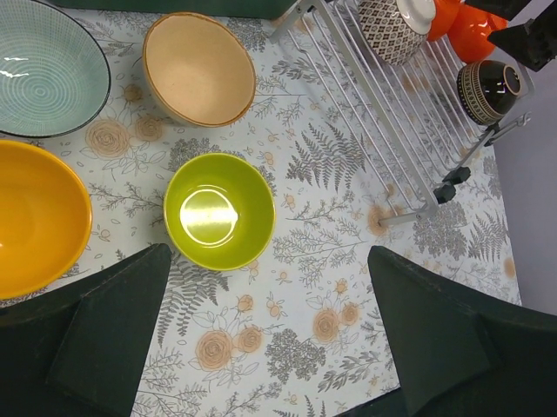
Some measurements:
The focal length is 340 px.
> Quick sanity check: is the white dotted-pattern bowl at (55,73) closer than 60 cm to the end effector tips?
yes
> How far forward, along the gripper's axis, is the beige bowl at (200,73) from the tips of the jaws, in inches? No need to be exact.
11 in
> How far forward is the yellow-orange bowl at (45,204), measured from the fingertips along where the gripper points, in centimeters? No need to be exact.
9 cm
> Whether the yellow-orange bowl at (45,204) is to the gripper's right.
no
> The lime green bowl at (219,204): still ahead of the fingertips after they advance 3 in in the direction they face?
yes
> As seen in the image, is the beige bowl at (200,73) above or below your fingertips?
above
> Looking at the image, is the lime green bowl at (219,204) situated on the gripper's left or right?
left
